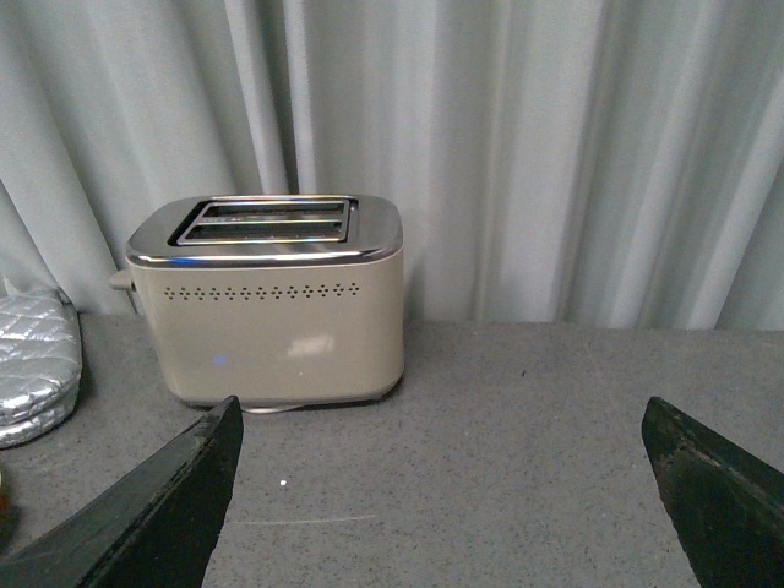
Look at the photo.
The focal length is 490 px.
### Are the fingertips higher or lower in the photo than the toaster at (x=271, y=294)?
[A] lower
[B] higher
[A] lower

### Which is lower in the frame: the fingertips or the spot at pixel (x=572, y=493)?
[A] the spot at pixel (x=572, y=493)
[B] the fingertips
[A] the spot at pixel (x=572, y=493)

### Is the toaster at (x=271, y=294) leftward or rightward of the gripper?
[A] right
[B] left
[B] left

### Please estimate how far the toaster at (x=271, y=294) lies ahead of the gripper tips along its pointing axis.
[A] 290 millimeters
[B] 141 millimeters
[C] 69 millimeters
[A] 290 millimeters

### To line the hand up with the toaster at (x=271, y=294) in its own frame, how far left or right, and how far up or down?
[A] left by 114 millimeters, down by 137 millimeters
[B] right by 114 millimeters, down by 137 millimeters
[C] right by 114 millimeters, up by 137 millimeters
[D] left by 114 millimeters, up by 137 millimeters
[A] left by 114 millimeters, down by 137 millimeters

